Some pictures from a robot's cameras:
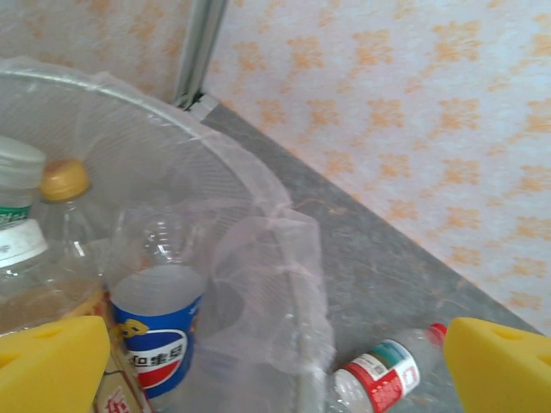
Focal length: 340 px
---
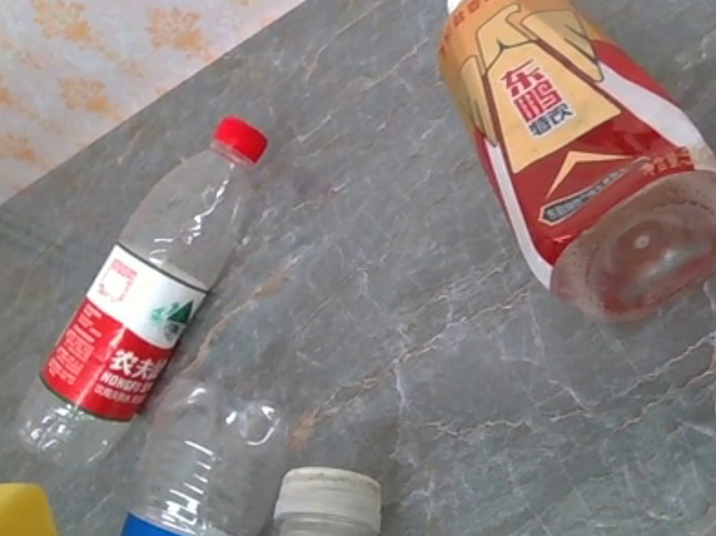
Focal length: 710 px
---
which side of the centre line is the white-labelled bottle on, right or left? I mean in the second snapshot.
left

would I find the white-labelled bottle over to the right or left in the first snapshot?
right

